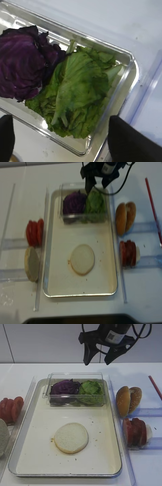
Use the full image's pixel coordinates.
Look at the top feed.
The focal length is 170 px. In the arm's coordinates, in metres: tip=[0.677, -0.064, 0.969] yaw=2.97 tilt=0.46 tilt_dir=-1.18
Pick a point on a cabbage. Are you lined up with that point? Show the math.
Cabbage: at (15, 68)
Where the gripper would land: (82, 106)
Gap right in the image ≈ -0.083 m
Gap up in the image ≈ 0.048 m
Image right, in the arm's axes = (cos(yaw), sin(yaw)) = (cos(2.97), sin(2.97)) = (-0.985, 0.171)
Image up, in the arm's axes = (-sin(yaw), cos(yaw)) = (-0.171, -0.985)
Move = gap right × image right + gap up × image up = -0.083 × (-0.985, 0.171) + 0.048 × (-0.171, -0.985) = (0.074, -0.061) m
New position = tip + move = (0.677, -0.064) + (0.074, -0.061) = (0.751, -0.125) m
Length of the move = √(0.074² + (-0.061)²) = 0.096 m
Lined up (within 0.02 m)? 0.096 ≥ 0.02, so no
